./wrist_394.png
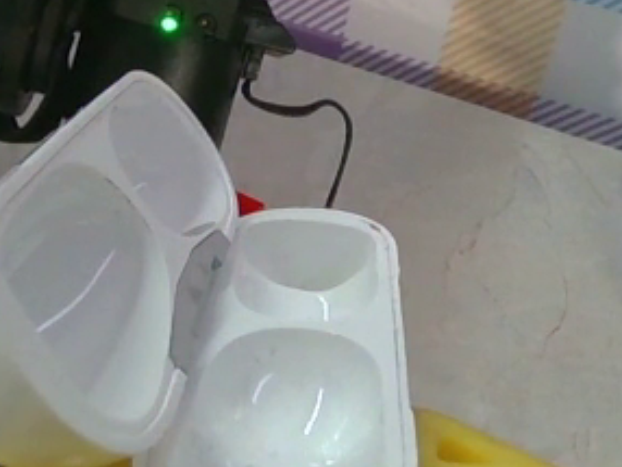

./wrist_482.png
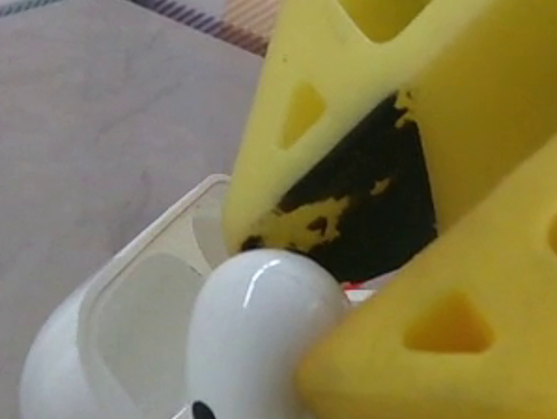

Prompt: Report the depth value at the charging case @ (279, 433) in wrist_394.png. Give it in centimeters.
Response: 6.7 centimeters

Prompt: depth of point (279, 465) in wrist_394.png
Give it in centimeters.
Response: 6.4 centimeters

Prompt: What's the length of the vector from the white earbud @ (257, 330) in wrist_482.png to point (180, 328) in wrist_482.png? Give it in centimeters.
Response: 1.5 centimeters

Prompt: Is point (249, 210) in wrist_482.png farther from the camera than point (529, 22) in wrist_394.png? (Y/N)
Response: N

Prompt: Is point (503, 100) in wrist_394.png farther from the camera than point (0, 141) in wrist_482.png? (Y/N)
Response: Y

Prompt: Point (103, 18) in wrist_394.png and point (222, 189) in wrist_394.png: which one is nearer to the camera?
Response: Point (222, 189) in wrist_394.png

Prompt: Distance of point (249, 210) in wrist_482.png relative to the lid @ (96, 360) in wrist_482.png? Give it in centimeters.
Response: 1.8 centimeters

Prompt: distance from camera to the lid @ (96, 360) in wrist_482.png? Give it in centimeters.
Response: 5.6 centimeters

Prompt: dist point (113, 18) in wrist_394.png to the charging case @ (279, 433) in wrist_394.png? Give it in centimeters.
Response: 22.1 centimeters

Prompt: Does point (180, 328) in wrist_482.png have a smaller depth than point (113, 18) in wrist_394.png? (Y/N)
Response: Y

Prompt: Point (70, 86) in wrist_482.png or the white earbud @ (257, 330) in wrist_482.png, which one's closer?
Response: The white earbud @ (257, 330) in wrist_482.png

